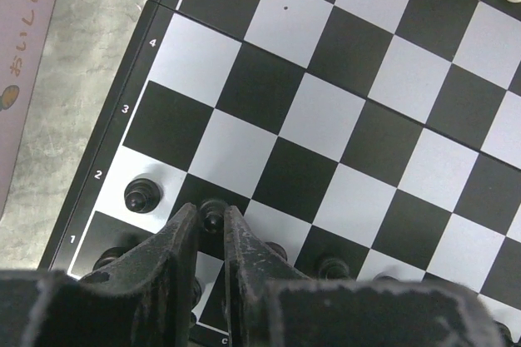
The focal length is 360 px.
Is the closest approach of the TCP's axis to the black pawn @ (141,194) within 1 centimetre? Nope
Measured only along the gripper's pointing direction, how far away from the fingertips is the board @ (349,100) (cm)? 5.1 centimetres
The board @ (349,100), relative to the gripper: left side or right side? Right
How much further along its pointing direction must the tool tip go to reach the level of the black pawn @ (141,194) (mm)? 11 millimetres
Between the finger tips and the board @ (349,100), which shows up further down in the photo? The finger tips
